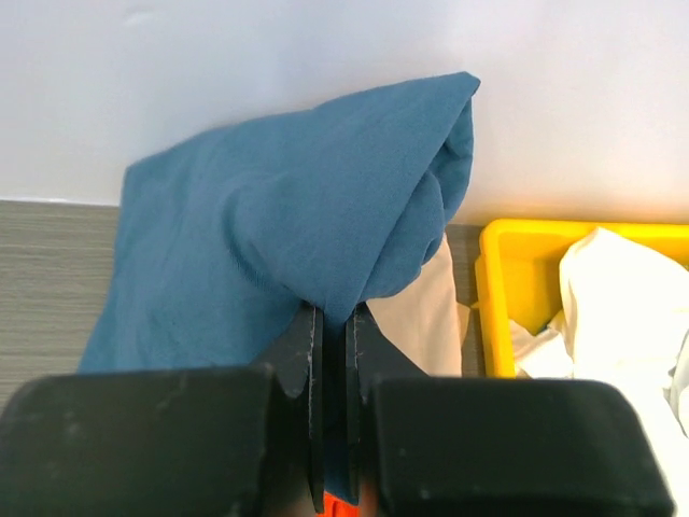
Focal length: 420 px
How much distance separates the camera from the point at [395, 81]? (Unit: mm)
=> 228 mm.
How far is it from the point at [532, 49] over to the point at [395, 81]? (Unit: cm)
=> 6.9 cm.
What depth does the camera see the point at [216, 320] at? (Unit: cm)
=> 16.9 cm.
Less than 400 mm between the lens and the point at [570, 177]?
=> Yes.
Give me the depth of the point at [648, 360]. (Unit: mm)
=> 331 mm.
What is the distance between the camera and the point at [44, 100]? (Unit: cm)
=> 24.6 cm.
